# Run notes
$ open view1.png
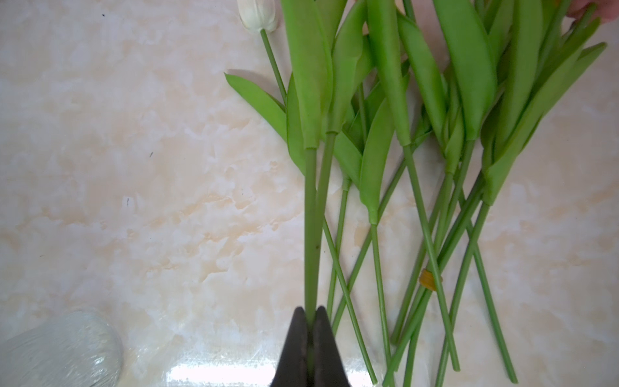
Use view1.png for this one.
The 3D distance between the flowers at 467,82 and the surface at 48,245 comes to 38 cm.
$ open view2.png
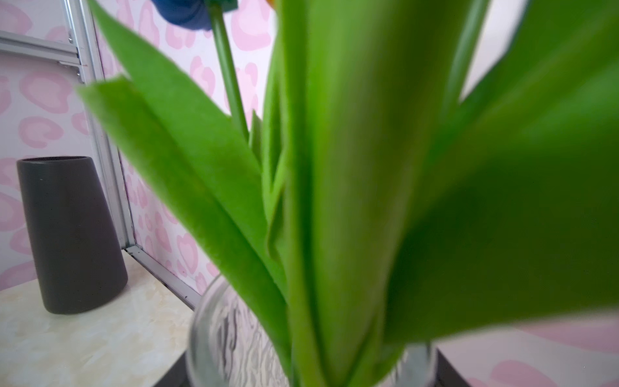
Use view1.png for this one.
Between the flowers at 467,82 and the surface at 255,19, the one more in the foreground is the flowers at 467,82.
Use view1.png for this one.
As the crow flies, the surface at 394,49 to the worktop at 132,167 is 24 cm.
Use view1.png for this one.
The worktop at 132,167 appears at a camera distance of 21 cm.
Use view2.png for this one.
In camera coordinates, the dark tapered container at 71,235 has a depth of 31 cm.
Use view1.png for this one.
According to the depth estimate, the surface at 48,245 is 21 cm from the camera.
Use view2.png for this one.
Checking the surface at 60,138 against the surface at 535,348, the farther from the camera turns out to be the surface at 60,138.
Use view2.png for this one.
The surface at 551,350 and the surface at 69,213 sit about 51 cm from each other.
